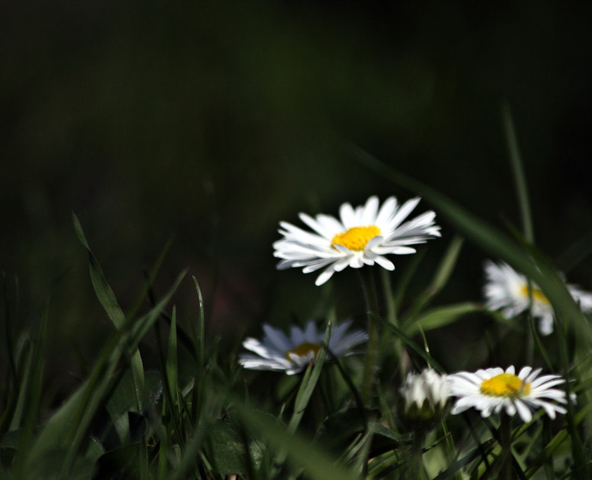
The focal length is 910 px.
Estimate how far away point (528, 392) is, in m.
0.129
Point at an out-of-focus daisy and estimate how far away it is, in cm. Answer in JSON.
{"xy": [354, 238], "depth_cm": 15.5}
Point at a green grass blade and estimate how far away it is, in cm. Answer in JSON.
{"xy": [111, 308], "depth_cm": 14.2}
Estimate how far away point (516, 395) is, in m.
0.128
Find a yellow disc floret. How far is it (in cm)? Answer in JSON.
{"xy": [505, 386], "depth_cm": 12.8}
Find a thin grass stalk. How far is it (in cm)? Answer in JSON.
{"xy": [518, 172], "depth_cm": 15.8}
